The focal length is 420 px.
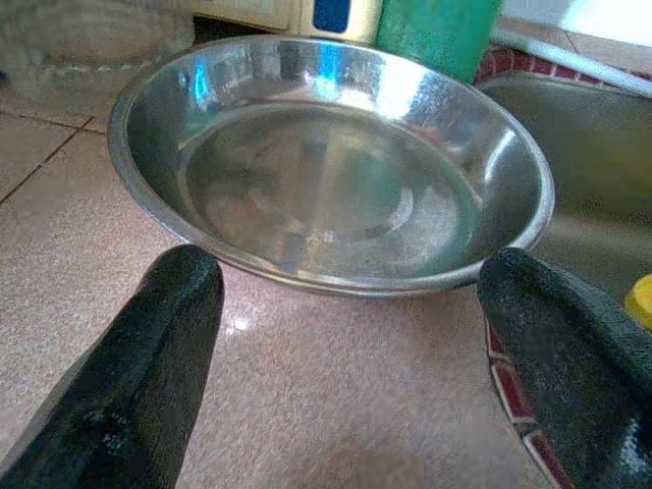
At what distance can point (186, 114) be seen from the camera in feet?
0.58

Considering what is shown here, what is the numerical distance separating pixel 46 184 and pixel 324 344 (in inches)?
5.09

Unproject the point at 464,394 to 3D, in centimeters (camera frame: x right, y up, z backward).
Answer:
(4.3, -4.7, -12.9)

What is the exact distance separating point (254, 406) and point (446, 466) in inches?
2.24

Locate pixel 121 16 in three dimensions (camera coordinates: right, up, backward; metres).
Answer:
(-0.095, 0.105, -0.186)

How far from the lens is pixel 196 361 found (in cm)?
8.0

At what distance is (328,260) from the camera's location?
6.17 inches

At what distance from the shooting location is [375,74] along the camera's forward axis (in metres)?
0.21

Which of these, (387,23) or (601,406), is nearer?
(601,406)

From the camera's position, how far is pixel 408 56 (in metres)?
0.21

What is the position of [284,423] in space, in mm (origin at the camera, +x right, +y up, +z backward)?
(-13, -51, -117)

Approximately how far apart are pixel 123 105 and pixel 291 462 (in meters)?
0.13

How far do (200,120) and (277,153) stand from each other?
3.7 centimetres

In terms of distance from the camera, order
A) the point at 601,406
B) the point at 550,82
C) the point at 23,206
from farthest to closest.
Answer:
the point at 550,82
the point at 23,206
the point at 601,406

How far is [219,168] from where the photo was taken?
0.18m

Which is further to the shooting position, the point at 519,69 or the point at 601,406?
the point at 519,69

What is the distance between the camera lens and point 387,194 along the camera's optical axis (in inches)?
7.33

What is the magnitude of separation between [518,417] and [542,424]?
0.05 meters

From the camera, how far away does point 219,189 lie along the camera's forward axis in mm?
170

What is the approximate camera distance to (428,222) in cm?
17.8

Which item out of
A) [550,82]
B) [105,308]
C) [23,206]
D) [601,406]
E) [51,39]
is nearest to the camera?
[601,406]

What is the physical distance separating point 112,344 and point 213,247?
1.88 inches
